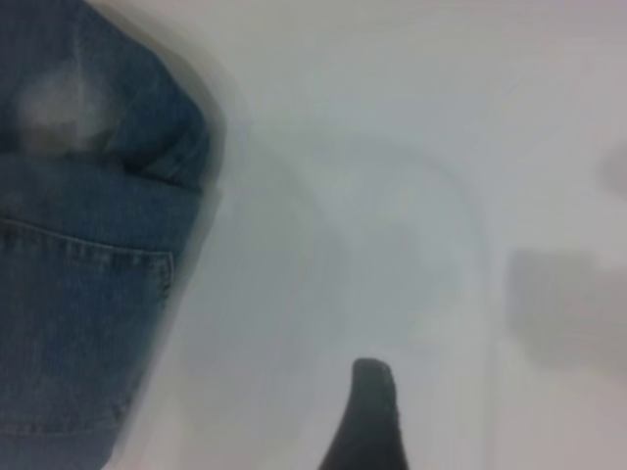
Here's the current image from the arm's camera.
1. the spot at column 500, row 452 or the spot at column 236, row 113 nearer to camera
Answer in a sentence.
Pretty sure it's the spot at column 500, row 452.
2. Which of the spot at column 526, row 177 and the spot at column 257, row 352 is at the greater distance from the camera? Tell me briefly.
the spot at column 257, row 352
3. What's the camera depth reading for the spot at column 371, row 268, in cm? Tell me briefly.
About 34 centimetres from the camera.
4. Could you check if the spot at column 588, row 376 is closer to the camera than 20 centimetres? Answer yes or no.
no
